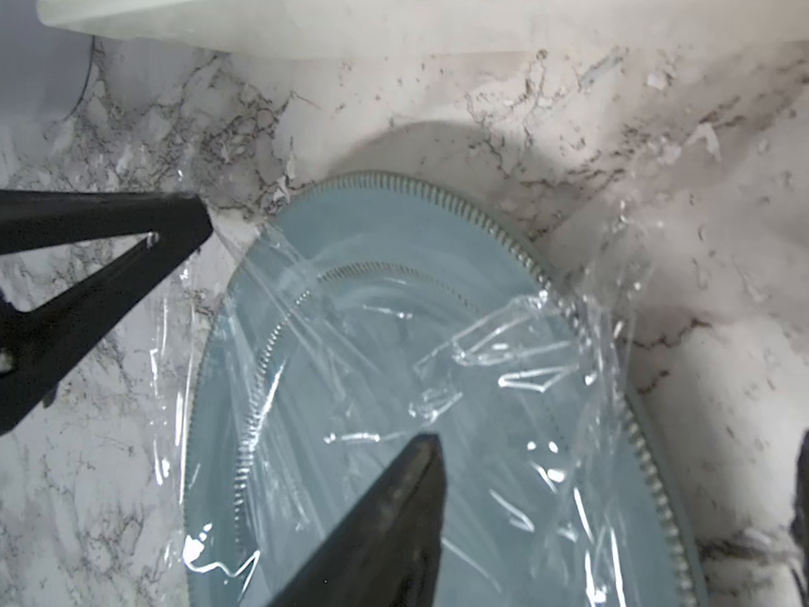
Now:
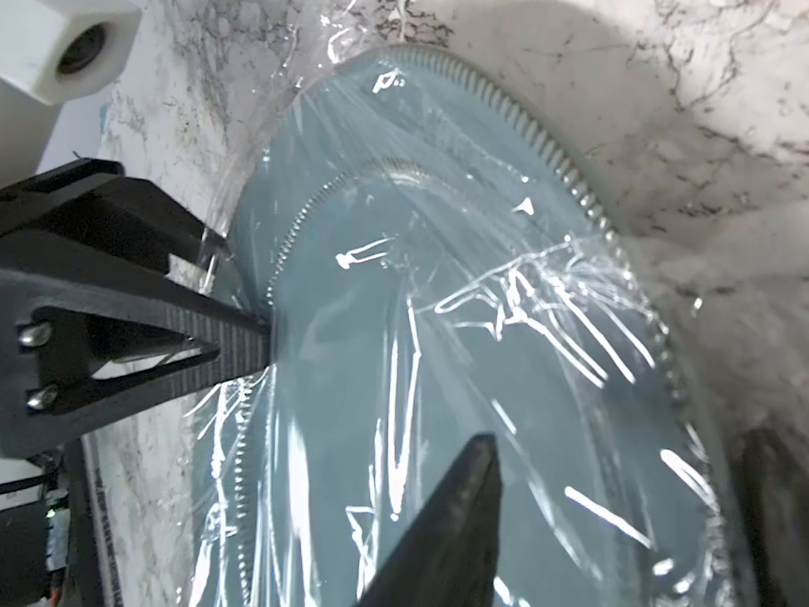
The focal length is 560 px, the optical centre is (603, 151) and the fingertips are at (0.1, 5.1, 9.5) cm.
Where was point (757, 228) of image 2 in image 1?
[571, 228]
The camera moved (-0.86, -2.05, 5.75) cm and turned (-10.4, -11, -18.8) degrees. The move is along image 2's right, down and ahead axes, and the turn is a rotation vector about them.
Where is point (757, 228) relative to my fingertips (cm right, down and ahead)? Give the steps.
Match in image 1: (571, 228)
Lens distortion: small
Without the rotation = (571, 228) rotated by (10.4, 11, 18.8) degrees = (671, 131)
Shift in y = 131 - 228 = -97 px
Pixels from centre = 131 - 151 = -20 px
Depth = (focal length * move down - pixels from centre * move ahead) / shift = (560 * (-2.05) - (-20) * 5.75) / (-97) = (-1148 - (-115)) / (-97) = -1033 / (-97) = 10.6 cm
Right of the camera = (x - centre x) * depth / focal length = (757 - 603) * 10.6 / 560 = 2.9 cm
Down from the camera = (y - centre y) * depth / focal length = (228 - 151) * 10.6 / 560 = 1.5 cm
From the fingertips = (right, down, depth) - fingertips = (2.9, 1.5, 10.6) - (0.1, 5.1, 9.5) = (2.8, -3.6, 1.1) cm
Between the fingers? no
